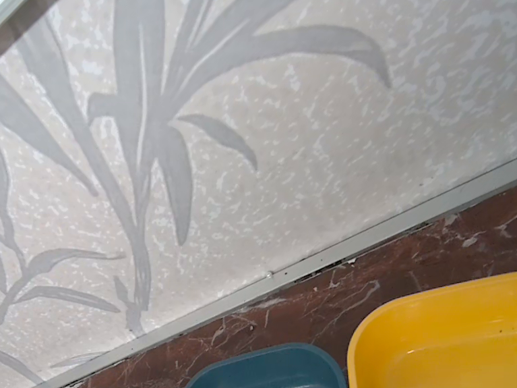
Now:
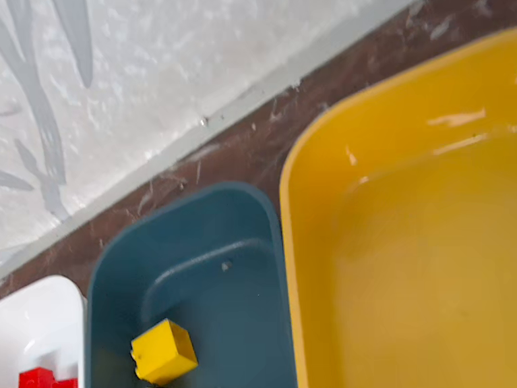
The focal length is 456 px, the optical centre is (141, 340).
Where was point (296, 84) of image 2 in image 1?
[352, 261]
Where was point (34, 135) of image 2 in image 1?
[130, 274]
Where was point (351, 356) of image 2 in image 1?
out of view
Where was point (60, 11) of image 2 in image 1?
[171, 197]
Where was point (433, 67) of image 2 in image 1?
[468, 286]
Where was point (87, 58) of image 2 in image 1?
[185, 226]
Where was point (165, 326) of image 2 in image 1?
out of view
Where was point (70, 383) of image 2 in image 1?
out of view
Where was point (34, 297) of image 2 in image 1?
out of view
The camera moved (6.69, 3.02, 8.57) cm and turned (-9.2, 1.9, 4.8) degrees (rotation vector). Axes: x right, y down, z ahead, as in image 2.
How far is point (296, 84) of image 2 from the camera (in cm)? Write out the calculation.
Same point in image 1: (352, 261)
Lens distortion: small, but non-square pixels can throw off triangulation
Estimated depth ≈ 39.2 cm
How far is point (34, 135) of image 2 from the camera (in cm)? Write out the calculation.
Same point in image 1: (130, 274)
Lens distortion: small, but non-square pixels can throw off triangulation
Estimated depth ≈ 46.5 cm
